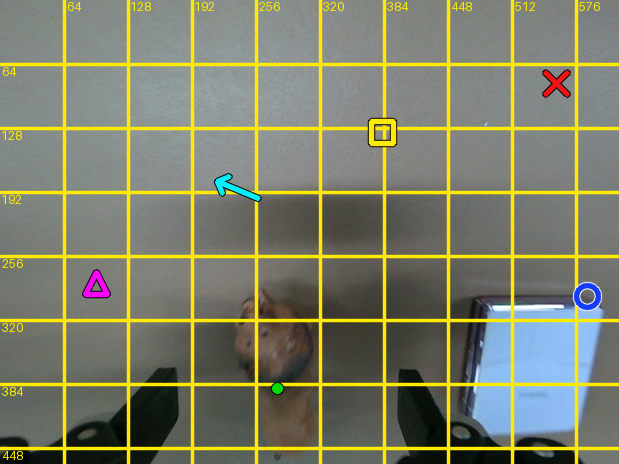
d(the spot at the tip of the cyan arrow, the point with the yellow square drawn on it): 93 millimeters
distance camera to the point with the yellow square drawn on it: 202 millimeters
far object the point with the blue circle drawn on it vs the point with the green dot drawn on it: the point with the blue circle drawn on it
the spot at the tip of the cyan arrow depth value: 203 millimeters
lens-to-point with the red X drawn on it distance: 201 millimeters
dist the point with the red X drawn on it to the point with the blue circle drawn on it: 129 millimeters
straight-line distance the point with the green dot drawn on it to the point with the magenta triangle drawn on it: 123 millimeters
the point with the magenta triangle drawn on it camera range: 211 millimeters
